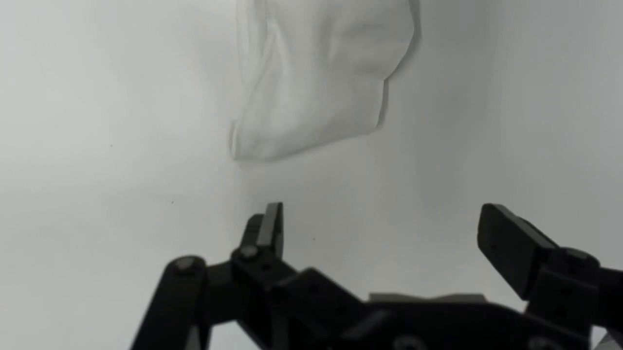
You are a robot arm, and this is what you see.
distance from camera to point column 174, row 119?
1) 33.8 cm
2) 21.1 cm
1
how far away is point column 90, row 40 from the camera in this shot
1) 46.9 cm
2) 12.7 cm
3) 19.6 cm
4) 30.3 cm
4
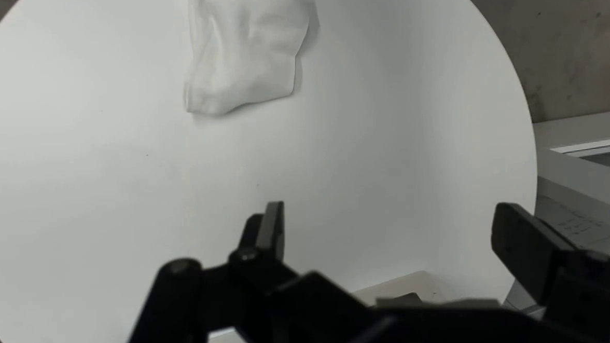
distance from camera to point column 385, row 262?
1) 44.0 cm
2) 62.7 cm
2
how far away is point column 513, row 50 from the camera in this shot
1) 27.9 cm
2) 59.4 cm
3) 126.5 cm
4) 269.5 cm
3
